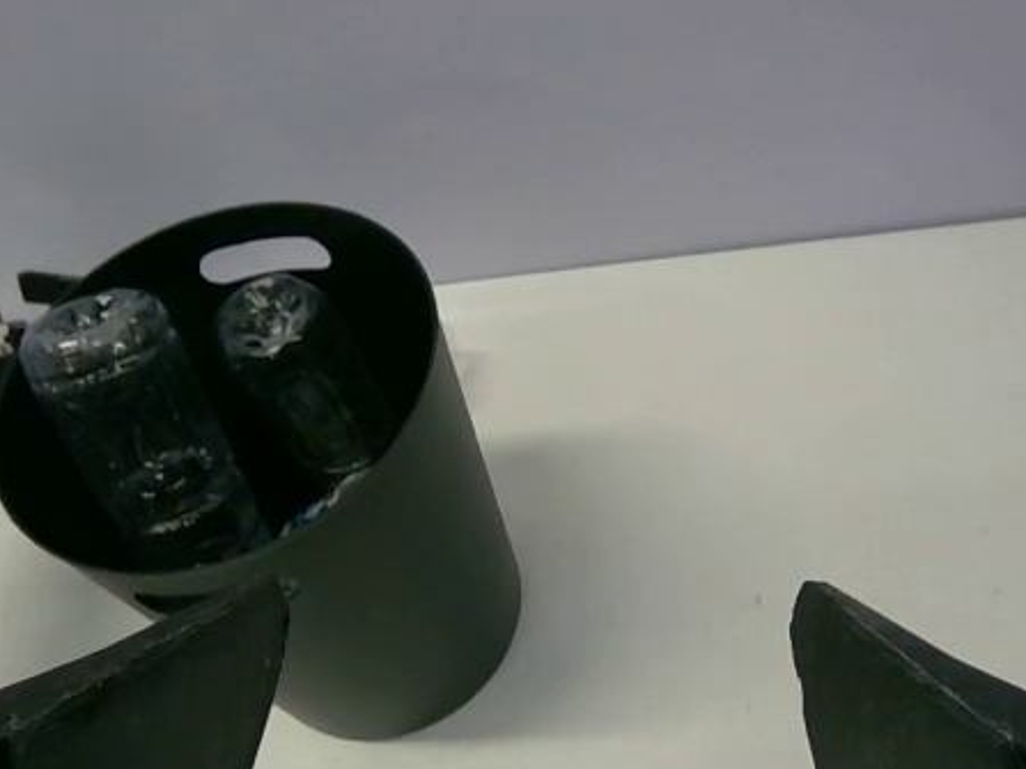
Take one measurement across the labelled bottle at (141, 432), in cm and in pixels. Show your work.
Actual size ≈ 6.1 cm
Opposite edges: (77, 463), (206, 402)
Size in pixels = √((206 - 77)² + (463 - 402)²) = 143 px
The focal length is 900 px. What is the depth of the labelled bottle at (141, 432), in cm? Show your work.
Depth = focal length · actual size / size in pixels = 900 · 6.1 / 143 = 38.4 cm
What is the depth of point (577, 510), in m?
0.60
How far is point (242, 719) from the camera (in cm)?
13.4
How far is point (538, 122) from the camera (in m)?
0.61
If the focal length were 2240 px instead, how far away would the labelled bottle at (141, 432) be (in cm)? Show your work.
Depth = focal length · actual size / size in pixels = 2240 · 6.1 / 143 = 95.6 cm
